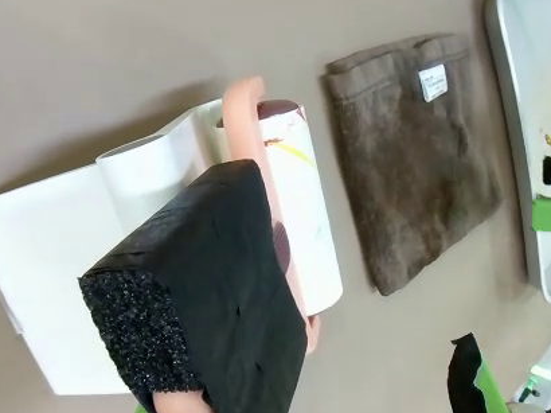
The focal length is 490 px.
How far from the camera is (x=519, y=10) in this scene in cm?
45.0

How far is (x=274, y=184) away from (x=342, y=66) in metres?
0.12

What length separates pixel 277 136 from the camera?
8.50 inches

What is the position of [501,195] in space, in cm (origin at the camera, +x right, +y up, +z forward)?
(20.7, 1.0, 41.5)

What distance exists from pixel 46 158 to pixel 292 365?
14.4cm

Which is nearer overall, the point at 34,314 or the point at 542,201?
the point at 34,314

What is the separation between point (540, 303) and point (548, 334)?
72mm

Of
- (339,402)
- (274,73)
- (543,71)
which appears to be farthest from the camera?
(543,71)

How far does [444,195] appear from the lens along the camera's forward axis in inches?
14.57

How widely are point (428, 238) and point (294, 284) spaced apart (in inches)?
6.84

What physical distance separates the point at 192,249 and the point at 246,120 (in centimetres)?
9.8

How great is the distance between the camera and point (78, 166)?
0.22 meters

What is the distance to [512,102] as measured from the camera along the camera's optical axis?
1.357 ft

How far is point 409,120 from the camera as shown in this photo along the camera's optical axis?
0.34 meters

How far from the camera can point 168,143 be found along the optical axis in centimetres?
15.4

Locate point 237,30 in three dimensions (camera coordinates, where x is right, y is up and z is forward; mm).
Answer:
(-22, 99, 263)

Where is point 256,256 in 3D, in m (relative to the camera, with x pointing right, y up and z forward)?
(-0.006, -0.015, 0.152)

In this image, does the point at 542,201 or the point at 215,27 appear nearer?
the point at 215,27

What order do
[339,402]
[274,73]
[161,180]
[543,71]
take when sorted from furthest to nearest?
[543,71] > [339,402] > [274,73] > [161,180]

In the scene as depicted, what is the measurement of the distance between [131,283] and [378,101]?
255 mm

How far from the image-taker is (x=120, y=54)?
22.6 centimetres

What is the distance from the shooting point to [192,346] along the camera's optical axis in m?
0.10

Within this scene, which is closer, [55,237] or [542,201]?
[55,237]
